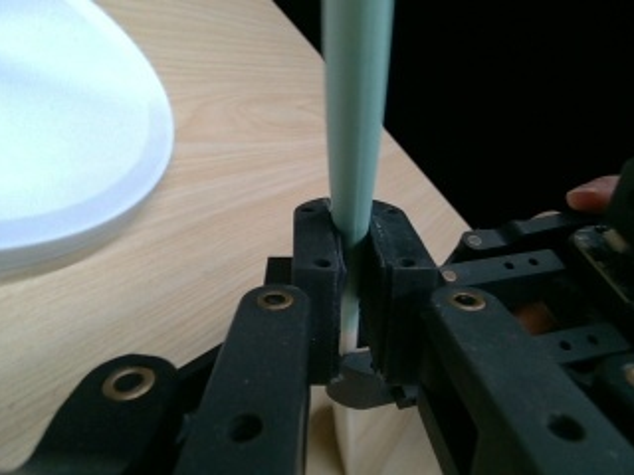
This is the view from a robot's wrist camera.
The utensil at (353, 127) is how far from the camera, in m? 0.077 m
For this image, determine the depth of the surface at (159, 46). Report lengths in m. 0.290 m
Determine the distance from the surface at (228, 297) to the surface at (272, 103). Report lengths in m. 0.201 m
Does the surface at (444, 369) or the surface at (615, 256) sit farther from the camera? the surface at (615, 256)
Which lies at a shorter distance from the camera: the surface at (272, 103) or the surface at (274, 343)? the surface at (274, 343)
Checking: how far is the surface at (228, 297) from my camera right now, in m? 0.200 m
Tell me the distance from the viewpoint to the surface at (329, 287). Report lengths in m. 0.083 m
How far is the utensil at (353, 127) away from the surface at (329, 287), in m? 0.030 m
